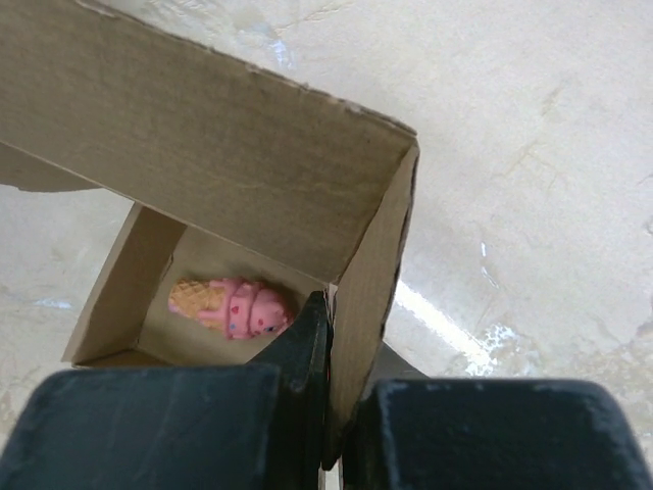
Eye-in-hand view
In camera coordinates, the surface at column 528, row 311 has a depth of 26.7 cm.
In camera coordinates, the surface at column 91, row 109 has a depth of 7.9 cm.
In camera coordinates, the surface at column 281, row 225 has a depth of 8.8 cm.
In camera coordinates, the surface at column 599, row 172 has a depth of 27.6 cm.
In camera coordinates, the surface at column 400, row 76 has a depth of 27.7 cm.
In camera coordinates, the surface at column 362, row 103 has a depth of 27.5 cm.
